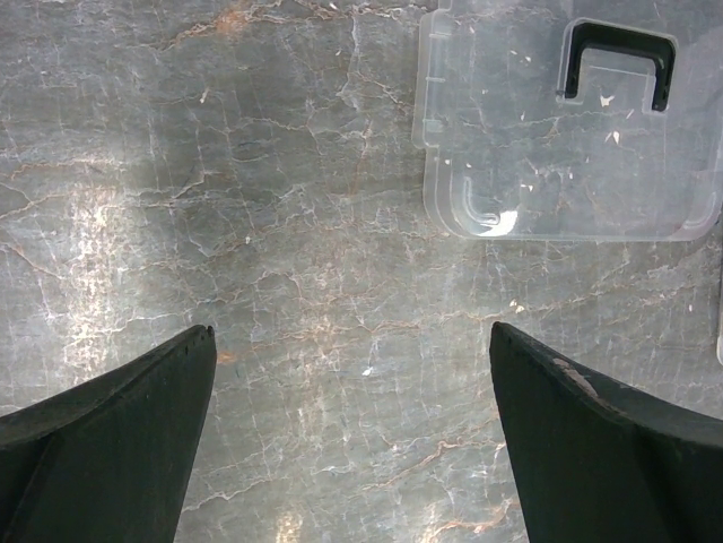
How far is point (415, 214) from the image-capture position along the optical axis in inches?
11.13

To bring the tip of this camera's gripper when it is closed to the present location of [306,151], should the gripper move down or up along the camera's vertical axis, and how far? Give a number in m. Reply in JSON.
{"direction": "up", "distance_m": 0.082}

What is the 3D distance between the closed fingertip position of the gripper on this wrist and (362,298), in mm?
133

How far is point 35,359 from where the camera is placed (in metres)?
0.231

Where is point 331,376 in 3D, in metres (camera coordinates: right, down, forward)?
(-0.018, 0.061, 0.286)

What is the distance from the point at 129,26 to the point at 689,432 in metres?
0.248

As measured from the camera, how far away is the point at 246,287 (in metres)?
0.259

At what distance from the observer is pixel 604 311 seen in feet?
1.147

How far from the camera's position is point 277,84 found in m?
0.242

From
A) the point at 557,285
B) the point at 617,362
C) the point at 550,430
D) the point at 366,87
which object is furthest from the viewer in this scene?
the point at 617,362

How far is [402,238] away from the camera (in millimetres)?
283

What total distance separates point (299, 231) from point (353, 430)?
0.419ft

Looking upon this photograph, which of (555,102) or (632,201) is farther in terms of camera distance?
(632,201)

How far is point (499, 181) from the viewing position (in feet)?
0.974

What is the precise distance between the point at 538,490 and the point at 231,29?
22.7 centimetres

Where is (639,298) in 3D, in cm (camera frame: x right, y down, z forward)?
(20.4, 2.0, 35.9)

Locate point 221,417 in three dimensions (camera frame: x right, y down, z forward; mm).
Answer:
(-77, 81, 269)

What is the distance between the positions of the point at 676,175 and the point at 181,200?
330mm

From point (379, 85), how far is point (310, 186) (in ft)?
0.213

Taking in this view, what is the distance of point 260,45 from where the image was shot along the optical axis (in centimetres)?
23.5

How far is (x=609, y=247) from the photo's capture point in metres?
0.338

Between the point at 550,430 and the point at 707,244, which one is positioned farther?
the point at 707,244

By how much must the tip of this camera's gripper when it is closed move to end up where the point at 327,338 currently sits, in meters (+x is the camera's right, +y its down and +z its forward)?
(-0.017, 0.019, 0.131)

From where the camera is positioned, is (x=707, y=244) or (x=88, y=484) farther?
(x=707, y=244)

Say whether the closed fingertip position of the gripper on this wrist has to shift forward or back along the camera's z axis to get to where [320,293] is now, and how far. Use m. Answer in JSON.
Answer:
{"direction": "forward", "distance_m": 0.124}

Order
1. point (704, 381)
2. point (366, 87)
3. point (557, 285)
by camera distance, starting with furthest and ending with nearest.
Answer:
1. point (704, 381)
2. point (557, 285)
3. point (366, 87)

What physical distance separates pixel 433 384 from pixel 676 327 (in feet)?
0.694
